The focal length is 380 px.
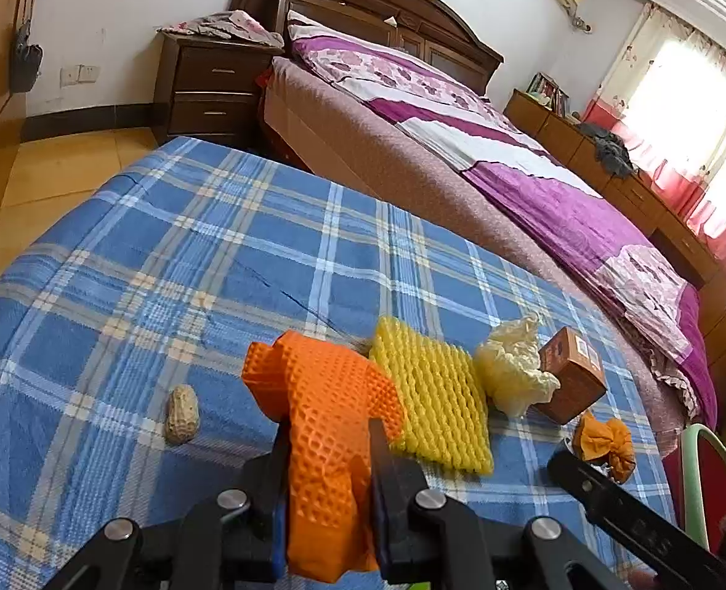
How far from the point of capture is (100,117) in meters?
1.310

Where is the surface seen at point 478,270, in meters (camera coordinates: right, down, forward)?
(0.115, -0.025, 0.366)

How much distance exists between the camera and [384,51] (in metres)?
1.703

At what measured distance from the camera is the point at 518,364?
209mm

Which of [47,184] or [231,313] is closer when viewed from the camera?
[231,313]

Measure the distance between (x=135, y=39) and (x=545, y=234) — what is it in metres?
1.749

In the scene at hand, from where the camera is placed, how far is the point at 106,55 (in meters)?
1.116

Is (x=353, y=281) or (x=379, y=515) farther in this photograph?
(x=353, y=281)

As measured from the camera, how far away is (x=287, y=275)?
0.246 meters

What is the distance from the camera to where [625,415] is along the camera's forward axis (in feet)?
1.005

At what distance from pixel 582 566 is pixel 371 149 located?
112.1 cm

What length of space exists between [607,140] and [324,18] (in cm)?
238.9

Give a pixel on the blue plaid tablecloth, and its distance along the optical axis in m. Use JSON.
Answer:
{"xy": [126, 293], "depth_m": 0.181}

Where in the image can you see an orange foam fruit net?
(329, 410)

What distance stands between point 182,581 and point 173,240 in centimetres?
22.1

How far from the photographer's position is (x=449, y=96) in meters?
1.823

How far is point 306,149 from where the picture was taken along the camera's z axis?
4.232 ft

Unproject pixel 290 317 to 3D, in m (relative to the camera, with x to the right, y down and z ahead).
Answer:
(-0.043, 0.013, 0.220)

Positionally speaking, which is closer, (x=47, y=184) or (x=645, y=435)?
(x=645, y=435)
